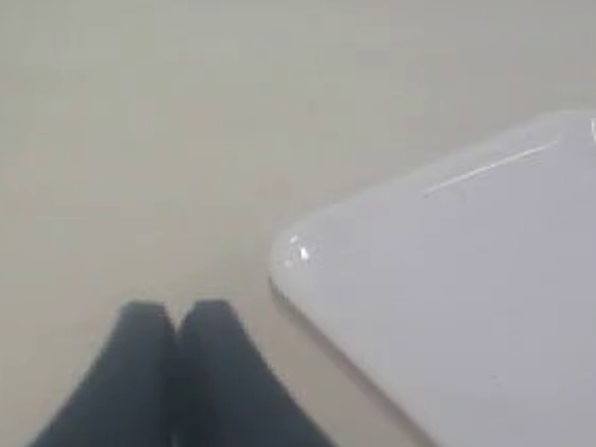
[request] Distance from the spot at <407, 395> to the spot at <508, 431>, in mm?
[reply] 33 mm.
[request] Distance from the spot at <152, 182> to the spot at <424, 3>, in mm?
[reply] 222 mm.
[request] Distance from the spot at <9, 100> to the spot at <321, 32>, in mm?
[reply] 173 mm.
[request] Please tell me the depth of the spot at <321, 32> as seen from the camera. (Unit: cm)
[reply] 56.5 cm.
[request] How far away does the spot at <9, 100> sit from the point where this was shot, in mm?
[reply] 510 mm.
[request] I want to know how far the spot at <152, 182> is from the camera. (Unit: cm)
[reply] 45.6 cm.
